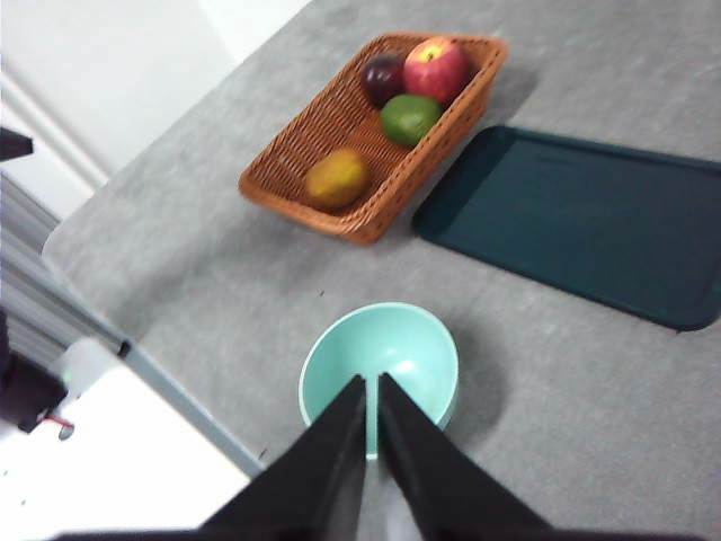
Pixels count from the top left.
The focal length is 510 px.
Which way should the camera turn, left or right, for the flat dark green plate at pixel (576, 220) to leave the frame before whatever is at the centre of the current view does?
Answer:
left
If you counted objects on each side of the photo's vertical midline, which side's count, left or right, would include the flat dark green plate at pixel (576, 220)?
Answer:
right
